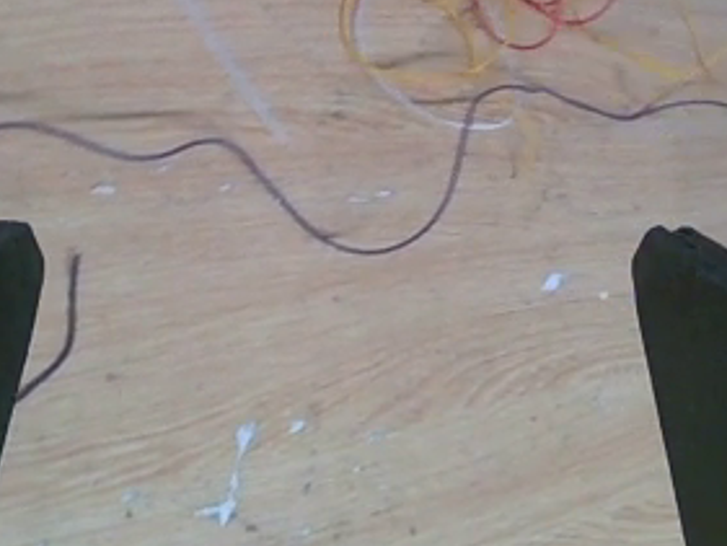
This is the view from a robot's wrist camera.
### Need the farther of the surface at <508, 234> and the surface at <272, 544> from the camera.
the surface at <508, 234>

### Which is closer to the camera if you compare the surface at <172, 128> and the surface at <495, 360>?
the surface at <172, 128>

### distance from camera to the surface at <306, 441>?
43.1 cm

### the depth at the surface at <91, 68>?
39.3 cm

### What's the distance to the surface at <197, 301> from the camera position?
40.9 cm

